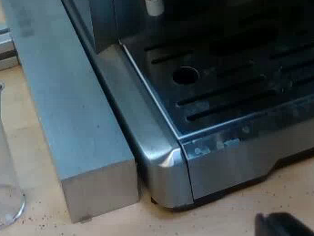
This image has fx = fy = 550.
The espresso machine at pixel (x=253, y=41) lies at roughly 43 cm from the camera.
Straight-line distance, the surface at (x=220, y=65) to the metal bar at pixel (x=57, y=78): 12 cm.
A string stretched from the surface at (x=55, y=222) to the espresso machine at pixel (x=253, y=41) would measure 20 cm.
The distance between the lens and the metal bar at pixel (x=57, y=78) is 41 cm.
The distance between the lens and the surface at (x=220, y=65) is 41 cm.
